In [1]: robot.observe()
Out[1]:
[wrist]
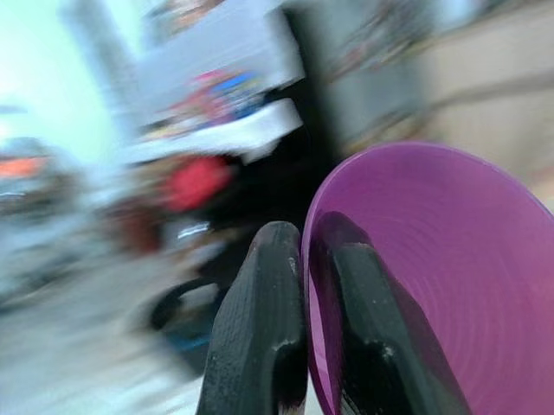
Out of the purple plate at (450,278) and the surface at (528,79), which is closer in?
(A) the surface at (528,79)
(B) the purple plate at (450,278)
B
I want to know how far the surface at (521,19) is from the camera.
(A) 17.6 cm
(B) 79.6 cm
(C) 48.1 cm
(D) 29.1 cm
B
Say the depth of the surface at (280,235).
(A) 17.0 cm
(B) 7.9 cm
B
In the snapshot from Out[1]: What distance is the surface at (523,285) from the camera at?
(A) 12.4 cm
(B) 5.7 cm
A
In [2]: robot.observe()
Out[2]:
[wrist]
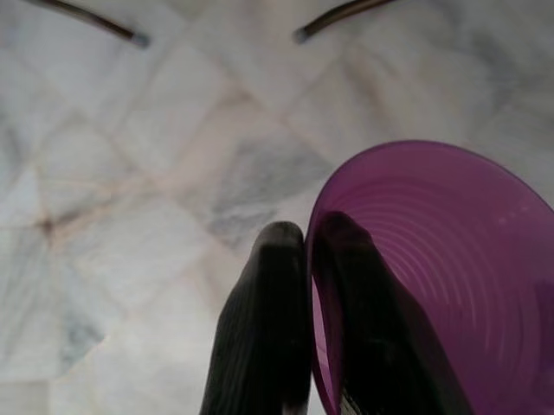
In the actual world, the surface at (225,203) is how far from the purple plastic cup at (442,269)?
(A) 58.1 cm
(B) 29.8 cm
A
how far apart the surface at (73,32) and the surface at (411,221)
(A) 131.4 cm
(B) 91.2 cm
B
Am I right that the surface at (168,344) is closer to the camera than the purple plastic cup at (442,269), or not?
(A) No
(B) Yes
A
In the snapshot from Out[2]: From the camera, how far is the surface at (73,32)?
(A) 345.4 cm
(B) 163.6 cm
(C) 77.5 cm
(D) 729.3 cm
C
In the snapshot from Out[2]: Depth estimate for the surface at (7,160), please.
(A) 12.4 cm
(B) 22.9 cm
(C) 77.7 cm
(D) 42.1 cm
C
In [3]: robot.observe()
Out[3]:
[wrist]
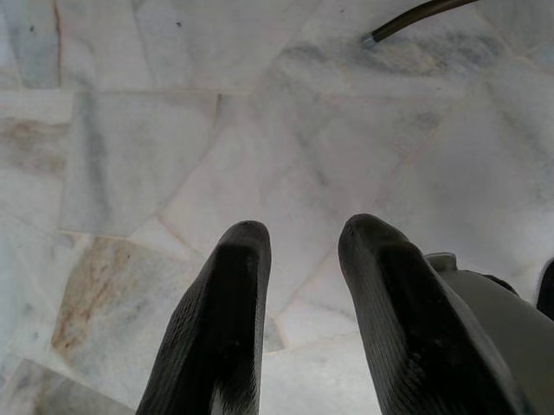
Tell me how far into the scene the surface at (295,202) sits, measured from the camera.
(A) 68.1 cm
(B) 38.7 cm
A
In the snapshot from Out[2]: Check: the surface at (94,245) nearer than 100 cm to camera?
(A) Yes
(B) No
A
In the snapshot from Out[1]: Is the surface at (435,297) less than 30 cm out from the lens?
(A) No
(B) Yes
B
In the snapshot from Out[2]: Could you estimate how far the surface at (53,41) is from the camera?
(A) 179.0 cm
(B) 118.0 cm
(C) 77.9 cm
C
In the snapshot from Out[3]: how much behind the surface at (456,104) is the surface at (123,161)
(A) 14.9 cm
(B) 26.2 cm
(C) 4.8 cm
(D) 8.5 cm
A
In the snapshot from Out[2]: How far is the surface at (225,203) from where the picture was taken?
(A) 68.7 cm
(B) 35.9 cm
A
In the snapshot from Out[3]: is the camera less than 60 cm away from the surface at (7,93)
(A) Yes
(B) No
B
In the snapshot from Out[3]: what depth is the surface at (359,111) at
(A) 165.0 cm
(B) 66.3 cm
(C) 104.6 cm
B
